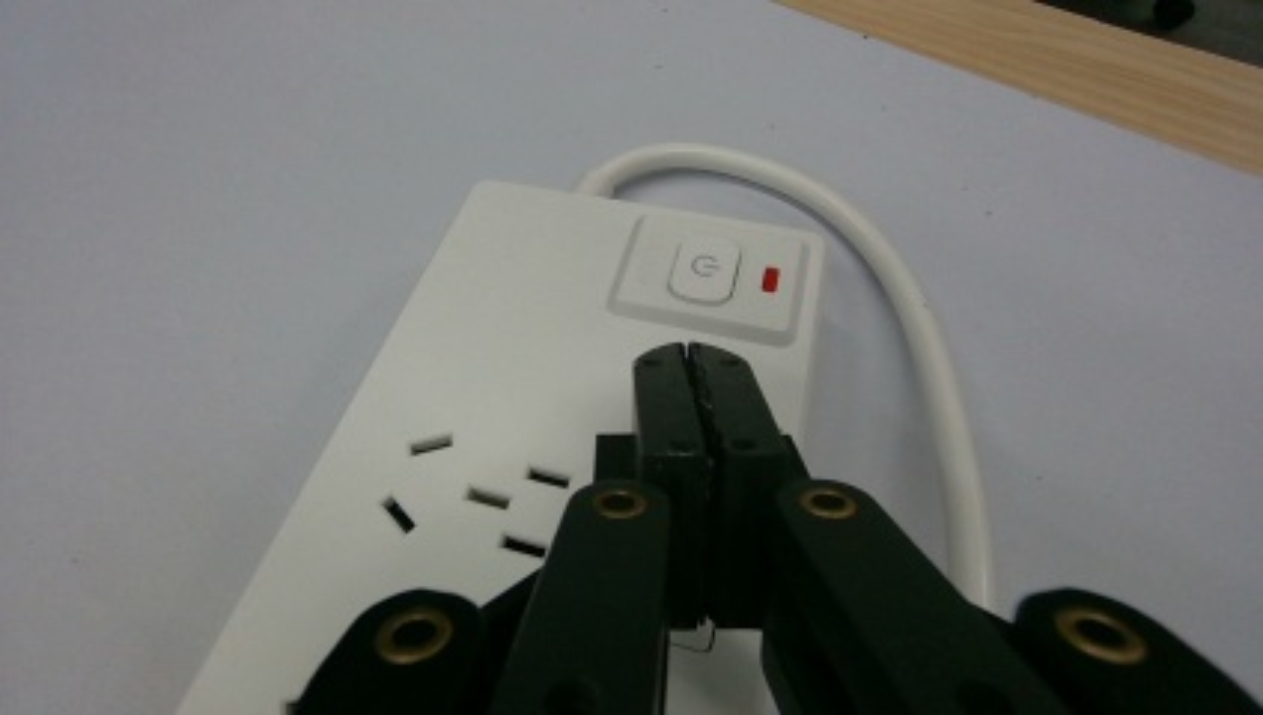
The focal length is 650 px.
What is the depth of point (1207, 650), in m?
0.117
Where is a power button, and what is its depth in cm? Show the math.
Pixel: (707, 260)
Edges: (678, 262), (732, 276)
Span in pixels = sqrt((732 - 678)^2 + (276 - 262)^2) = 56 px
Actual span: about 1.2 cm
Depth = focal length * actual span / span in pixels = 650 * 1.2 / 56 = 13.9 cm
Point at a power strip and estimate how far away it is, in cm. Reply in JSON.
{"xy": [573, 278], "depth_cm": 13.9}
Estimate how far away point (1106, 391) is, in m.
0.146
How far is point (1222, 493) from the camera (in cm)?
13.2
